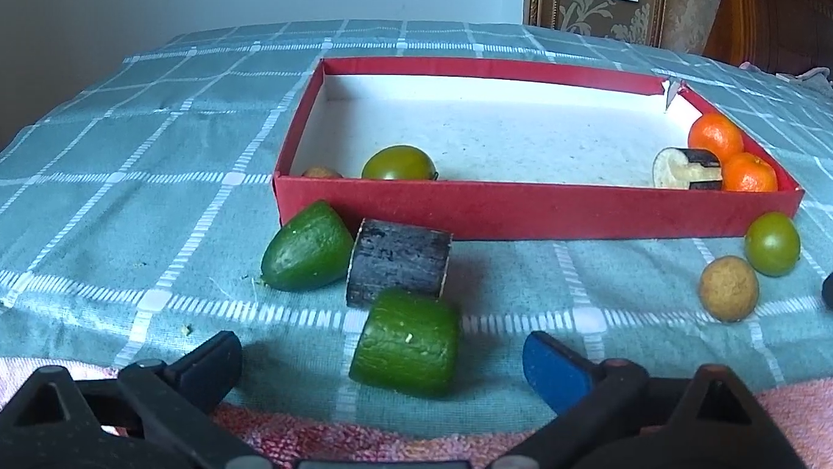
Query: the spot where the green chunk located at <309, 252> is: what camera-relative move (left/right, up/down, forward/back) gets the small brown fruit located at <729, 282> there?
1. 17.5 cm left, 1.4 cm up and 2.2 cm forward
2. 17.5 cm right, 1.4 cm up and 2.2 cm forward
Result: 1
Query: Compared with the small brown fruit located at <729, 282>, which side is the green round fruit located at <401, 161> on in the image, left or right?
1. right
2. left
Result: 2
Query: Is the green chunk too wide for the jaws at an opening of 6 cm?
1. Yes
2. No
Result: 2
Query: To get the small brown fruit located at <729, 282> onto the green round fruit located at <401, 161>, is the required image direction down or up?
1. up
2. down
Result: 1
